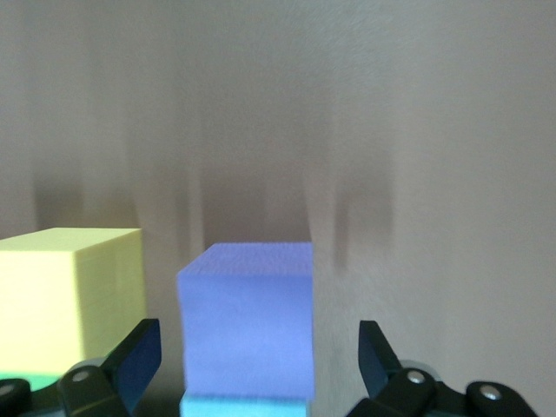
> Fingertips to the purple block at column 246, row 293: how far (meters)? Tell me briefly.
It measures 0.039 metres.
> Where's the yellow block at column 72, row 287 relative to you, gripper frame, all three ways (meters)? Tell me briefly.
Head 0.085 metres left, 0.029 metres up and 0.010 metres back.
